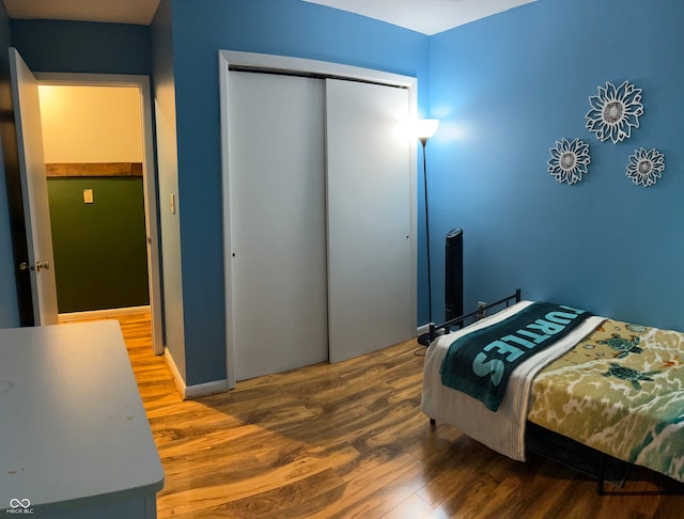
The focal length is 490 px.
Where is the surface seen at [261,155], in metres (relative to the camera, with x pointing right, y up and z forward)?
(-0.54, 0.70, 3.29)

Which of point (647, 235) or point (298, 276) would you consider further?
point (298, 276)

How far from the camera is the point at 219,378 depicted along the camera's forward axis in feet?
10.7

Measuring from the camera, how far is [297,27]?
129 inches

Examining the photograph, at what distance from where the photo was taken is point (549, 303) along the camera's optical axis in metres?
3.33

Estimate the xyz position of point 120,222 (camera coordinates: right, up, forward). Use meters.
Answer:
(-2.27, 0.38, 5.04)

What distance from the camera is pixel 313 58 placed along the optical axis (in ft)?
11.0

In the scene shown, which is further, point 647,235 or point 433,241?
point 433,241

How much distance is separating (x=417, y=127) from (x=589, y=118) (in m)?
1.25

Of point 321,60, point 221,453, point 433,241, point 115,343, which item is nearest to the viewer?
point 115,343

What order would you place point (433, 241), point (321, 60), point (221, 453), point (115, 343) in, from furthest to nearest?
point (433, 241)
point (321, 60)
point (221, 453)
point (115, 343)

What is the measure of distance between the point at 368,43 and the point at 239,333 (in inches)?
90.4

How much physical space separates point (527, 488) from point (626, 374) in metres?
0.71

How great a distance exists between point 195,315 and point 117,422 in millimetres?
2168

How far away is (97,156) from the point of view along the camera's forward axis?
16.4ft

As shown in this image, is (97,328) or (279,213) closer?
(97,328)

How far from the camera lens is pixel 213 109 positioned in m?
3.05

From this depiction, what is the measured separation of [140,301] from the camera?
5246 mm

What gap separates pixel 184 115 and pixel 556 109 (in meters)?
2.38

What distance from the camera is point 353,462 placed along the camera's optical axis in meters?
2.45

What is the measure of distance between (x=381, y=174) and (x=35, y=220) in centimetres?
234

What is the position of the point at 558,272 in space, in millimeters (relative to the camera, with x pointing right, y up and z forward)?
(1464, -90, 3332)

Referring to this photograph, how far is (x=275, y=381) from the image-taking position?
11.1ft
